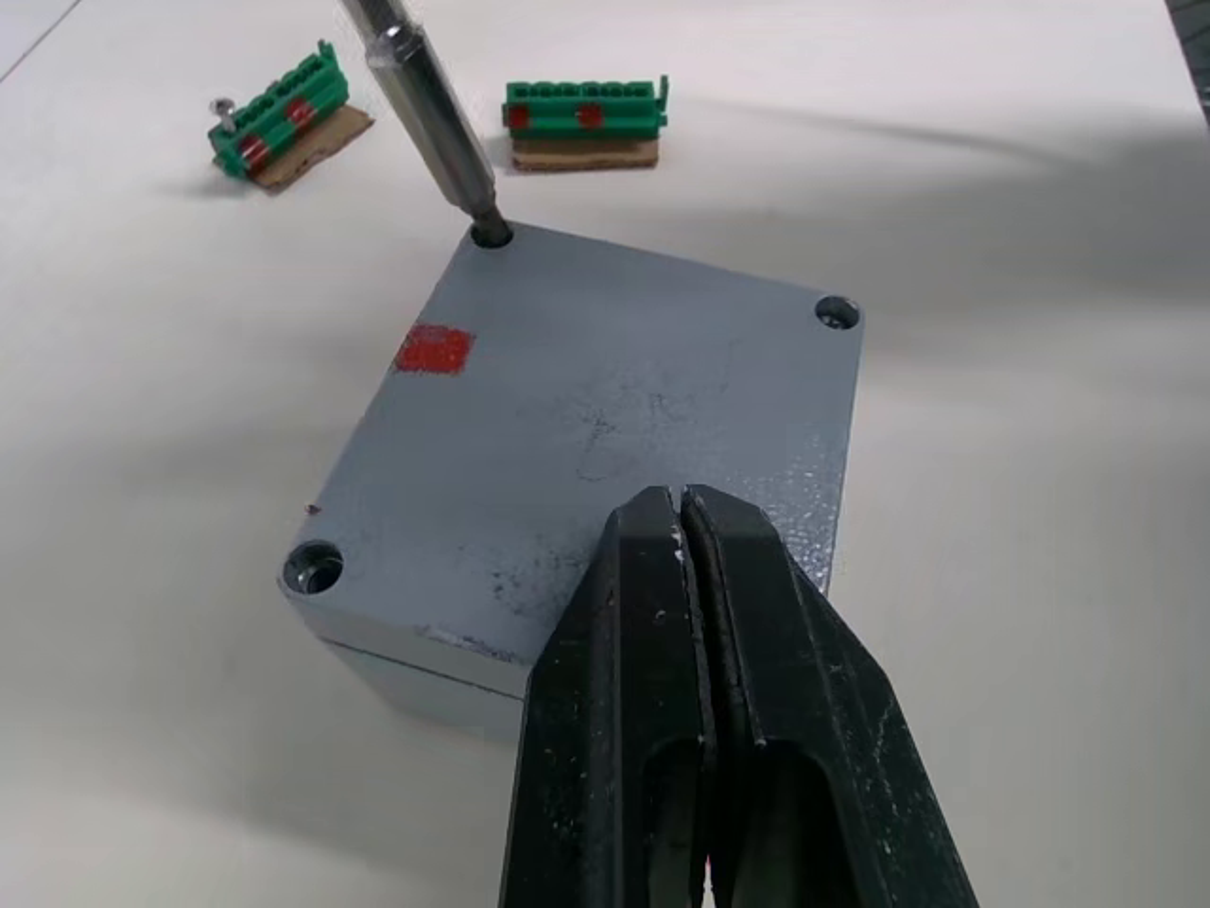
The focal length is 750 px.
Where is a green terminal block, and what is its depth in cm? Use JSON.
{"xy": [250, 137], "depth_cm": 20.3}
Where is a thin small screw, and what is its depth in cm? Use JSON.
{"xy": [220, 104], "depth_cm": 19.5}
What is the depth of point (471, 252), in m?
0.127
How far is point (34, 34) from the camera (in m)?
0.249
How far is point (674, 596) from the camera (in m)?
0.071
